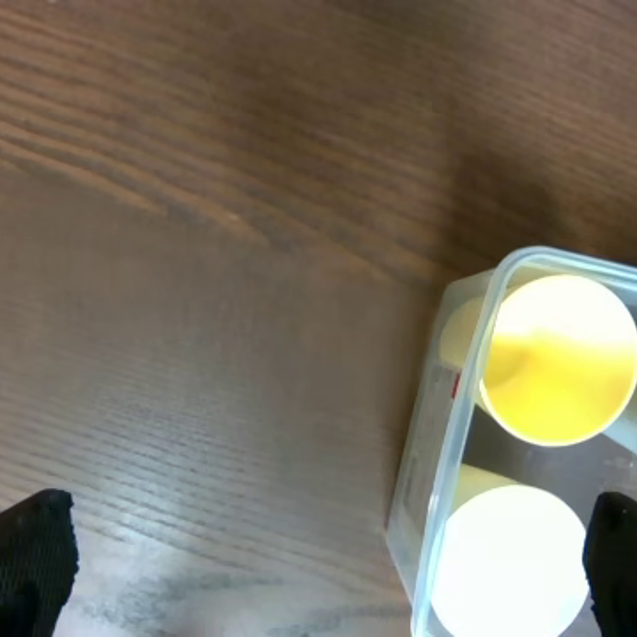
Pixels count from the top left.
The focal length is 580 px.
fingertips to the yellow cup at pixel (563, 354) under 200 mm?
no
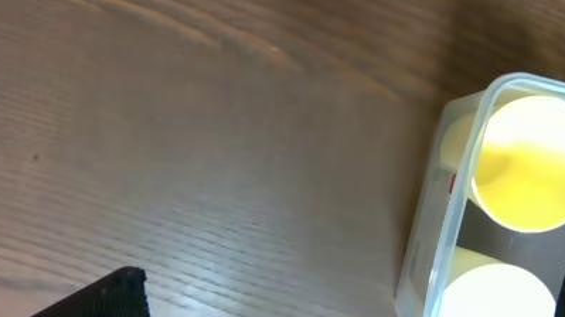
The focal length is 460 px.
fingertips to the container at pixel (561, 249) under 800 mm?
yes
